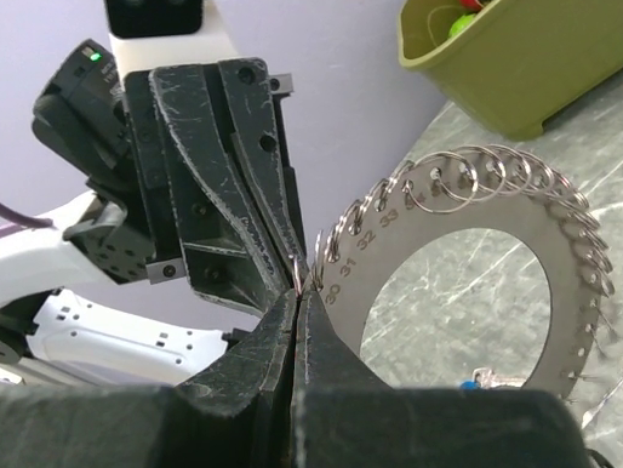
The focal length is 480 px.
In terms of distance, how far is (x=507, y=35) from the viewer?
1.514 ft

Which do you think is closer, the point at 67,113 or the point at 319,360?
the point at 319,360

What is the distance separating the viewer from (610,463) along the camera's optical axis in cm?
30.2

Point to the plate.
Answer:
[549,270]

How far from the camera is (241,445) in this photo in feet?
0.159

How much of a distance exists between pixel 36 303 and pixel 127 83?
36.0 centimetres

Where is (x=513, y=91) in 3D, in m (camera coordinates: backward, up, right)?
(-0.507, 0.152, 0.215)

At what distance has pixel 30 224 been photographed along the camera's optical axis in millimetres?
376

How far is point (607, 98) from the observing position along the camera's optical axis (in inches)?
19.59

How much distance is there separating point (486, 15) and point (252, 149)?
35.4 centimetres

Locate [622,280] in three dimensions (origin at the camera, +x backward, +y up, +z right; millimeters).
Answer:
(-372, -37, 246)

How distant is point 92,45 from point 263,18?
1.599ft

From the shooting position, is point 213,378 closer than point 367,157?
Yes

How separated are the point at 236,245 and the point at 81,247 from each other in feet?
0.691

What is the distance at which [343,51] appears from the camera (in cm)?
75.0

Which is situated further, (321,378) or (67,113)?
(67,113)

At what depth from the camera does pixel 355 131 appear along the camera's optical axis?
79.0 centimetres

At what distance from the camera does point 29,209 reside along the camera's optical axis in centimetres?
65.9
